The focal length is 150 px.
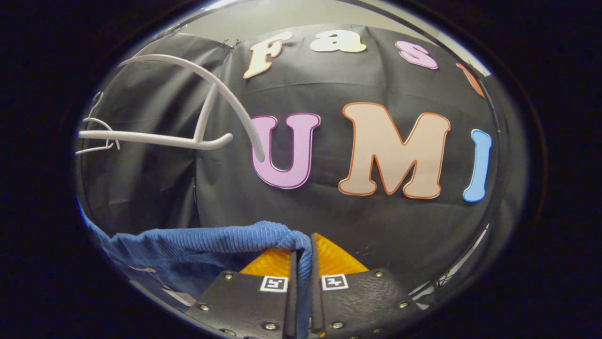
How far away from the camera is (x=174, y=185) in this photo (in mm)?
525

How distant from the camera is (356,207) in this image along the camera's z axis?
43.6 centimetres

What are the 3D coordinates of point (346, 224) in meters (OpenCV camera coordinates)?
(0.146, 0.192, 0.451)

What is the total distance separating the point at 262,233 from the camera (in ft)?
0.351

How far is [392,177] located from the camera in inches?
15.02

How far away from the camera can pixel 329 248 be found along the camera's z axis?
0.347 feet

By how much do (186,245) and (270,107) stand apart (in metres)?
0.534

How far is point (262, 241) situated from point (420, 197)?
477 millimetres

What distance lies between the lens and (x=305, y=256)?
98mm

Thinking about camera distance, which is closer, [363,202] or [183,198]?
[363,202]

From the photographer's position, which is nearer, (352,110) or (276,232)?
(276,232)

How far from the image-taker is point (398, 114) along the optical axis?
1.128ft

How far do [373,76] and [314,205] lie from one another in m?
0.538

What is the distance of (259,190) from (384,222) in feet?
1.528

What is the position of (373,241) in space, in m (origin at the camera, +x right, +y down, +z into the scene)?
(0.242, 0.264, 0.419)

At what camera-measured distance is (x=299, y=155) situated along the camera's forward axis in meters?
0.472

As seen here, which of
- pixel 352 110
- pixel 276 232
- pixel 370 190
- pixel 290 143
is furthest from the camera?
pixel 290 143

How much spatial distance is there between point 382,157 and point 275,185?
1.209 ft

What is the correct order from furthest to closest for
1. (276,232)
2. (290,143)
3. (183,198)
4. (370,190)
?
(183,198) > (290,143) > (370,190) > (276,232)

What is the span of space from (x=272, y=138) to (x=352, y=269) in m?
0.501

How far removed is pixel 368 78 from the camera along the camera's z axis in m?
0.356

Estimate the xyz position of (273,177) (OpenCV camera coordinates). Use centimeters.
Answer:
(-10.5, 1.6, 52.9)

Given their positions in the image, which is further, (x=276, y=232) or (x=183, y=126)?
(x=183, y=126)
